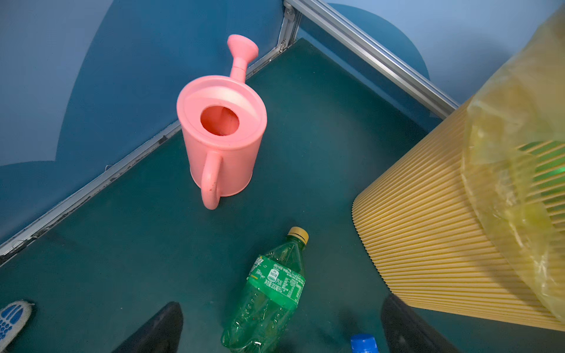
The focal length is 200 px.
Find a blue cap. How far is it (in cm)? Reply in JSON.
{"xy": [362, 339], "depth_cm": 23.5}
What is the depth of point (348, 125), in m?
0.431
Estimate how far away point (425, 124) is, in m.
0.501
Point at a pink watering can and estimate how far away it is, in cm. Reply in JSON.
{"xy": [223, 137], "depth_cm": 19.7}
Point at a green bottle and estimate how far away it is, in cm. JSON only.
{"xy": [272, 290], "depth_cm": 22.9}
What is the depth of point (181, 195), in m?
0.277
